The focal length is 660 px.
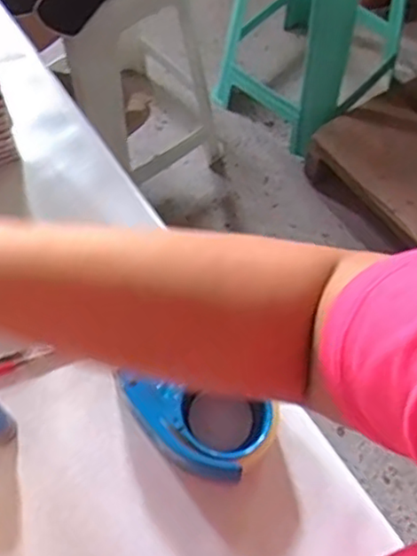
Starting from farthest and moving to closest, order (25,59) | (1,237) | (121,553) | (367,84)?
(367,84) > (25,59) > (121,553) > (1,237)

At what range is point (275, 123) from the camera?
1.706 metres

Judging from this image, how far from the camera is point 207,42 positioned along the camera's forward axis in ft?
5.872

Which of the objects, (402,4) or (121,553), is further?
(402,4)

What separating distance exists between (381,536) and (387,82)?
4.663 ft

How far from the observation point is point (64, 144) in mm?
743

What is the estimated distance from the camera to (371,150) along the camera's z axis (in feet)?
4.793

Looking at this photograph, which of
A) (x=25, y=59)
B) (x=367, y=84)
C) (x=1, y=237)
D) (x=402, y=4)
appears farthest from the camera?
(x=367, y=84)

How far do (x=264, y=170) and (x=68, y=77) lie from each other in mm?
595

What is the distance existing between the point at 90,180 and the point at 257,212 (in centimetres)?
94.8

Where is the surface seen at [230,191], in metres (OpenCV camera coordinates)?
(0.055, -0.218, 1.648)

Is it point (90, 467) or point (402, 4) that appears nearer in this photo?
point (90, 467)

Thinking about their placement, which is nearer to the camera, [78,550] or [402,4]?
[78,550]

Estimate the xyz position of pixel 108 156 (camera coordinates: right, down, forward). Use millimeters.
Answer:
(-111, -136, 735)

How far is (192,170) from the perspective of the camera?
1.648 metres

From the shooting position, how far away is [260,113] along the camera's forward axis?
1.709 metres

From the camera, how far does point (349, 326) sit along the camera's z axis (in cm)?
30.2

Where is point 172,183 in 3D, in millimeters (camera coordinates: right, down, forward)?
(-90, -239, 1658)

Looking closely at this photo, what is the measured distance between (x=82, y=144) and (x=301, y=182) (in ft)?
3.288

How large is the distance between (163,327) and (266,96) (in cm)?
137.8

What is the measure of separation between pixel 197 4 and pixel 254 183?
58.4 cm

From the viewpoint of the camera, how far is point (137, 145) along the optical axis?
66.15 inches

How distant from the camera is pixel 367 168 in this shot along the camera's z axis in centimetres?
146.8
